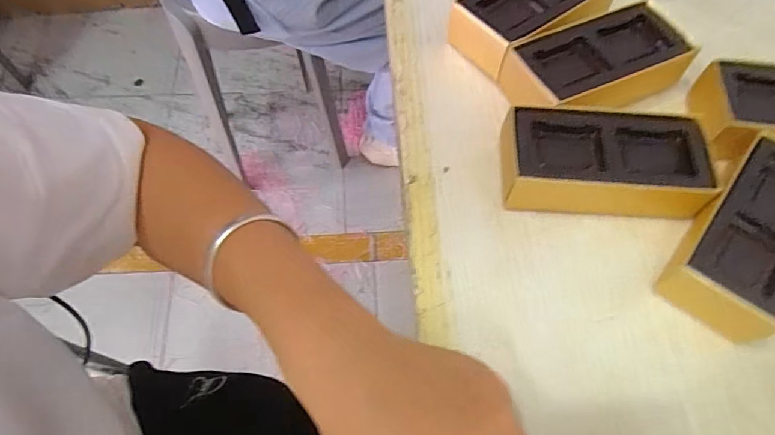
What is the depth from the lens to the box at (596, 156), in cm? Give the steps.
Edges: (500, 157), (714, 169)
Actual size parallel to the image plane: about 12.9 cm
Apparent size = sqrt((714 - 500)^2 + (169 - 157)^2) = 214 px
Focal length: about 470 px
Depth = focal length * actual size / apparent size = 470 * 12.9 / 214 = 28.3 cm
